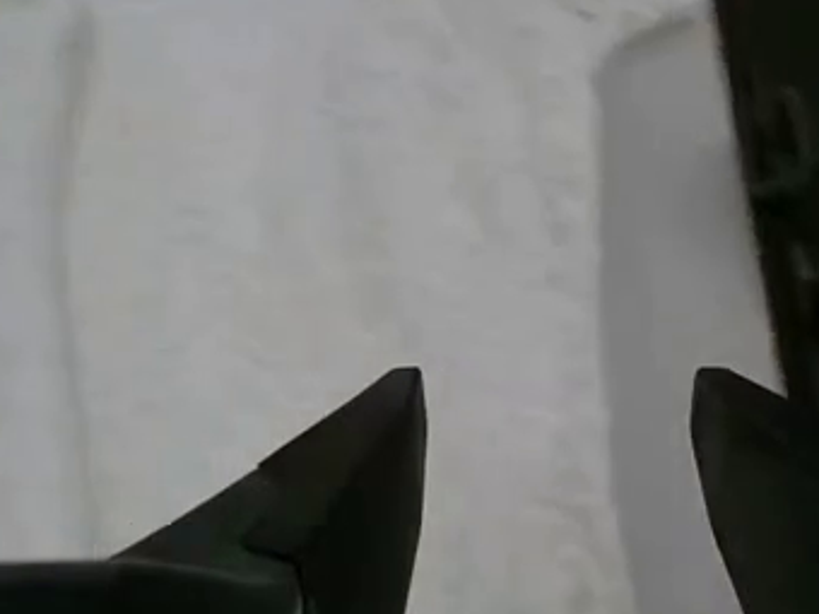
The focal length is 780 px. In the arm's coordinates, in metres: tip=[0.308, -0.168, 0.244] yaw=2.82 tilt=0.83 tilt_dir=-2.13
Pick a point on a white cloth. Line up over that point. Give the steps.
White cloth: at (311, 13)
Spot straight below the gripper: (372, 563)
Offset right in the image ~ -0.049 m
Offset up in the image ~ 0.261 m
Image right, in the arm's axes = (cos(yaw), sin(yaw)) = (cos(2.82), sin(2.82)) = (-0.949, 0.316)
Image up, in the arm's axes = (-sin(yaw), cos(yaw)) = (-0.316, -0.949)
Move = offset right * image right + offset up * image up = -0.049 * (-0.949, 0.316) + 0.261 * (-0.316, -0.949) = (-0.036, -0.263) m
Target = tip + move = (0.308, -0.168) + (-0.036, -0.263) = (0.272, -0.431) m
Distance to move = sqrt((-0.036)**2 + (-0.263)**2) = 0.265 m
Lined up to begin with (within 0.02 m)? 0.265 >= 0.02, so no
